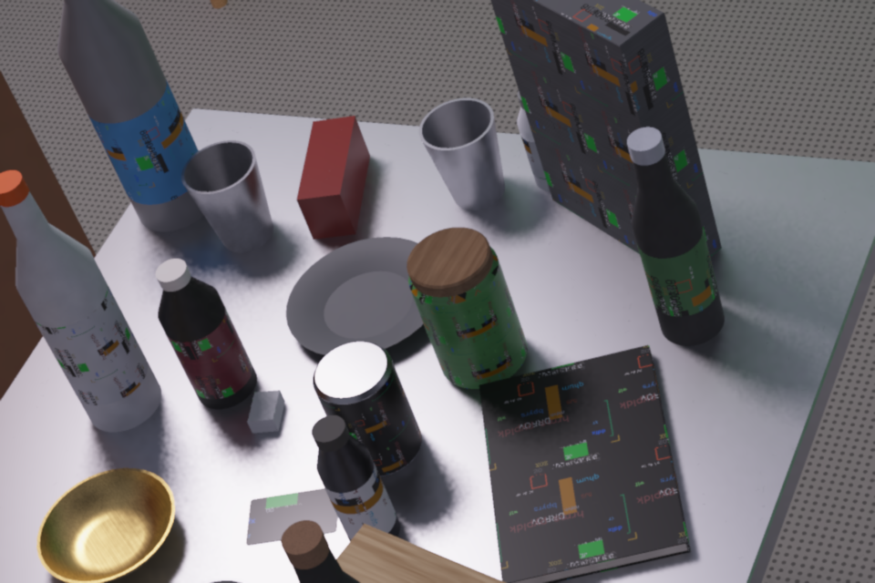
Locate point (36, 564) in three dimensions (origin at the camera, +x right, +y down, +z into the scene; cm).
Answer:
(-37.2, 25.4, 205.6)

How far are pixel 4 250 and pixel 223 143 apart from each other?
0.480m

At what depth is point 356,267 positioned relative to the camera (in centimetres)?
221.6

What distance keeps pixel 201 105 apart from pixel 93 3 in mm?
1429

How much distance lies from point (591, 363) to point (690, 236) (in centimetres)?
16.4

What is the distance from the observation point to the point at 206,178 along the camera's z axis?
228.3 centimetres

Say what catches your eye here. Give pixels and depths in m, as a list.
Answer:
- box [600, 102]: 1.995 m

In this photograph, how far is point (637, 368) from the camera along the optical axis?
6.599 feet

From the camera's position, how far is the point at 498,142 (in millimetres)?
2215

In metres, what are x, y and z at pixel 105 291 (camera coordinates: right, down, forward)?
(-0.310, 0.000, 2.065)

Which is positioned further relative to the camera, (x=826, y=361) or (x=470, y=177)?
(x=470, y=177)

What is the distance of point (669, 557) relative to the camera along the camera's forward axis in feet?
6.130

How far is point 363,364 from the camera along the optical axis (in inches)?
77.49

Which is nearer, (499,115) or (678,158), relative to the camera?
(678,158)

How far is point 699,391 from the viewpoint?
1.991m

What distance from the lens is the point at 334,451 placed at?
6.167 ft

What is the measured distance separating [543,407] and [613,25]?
35.2 centimetres

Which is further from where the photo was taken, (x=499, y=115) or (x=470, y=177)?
(x=499, y=115)
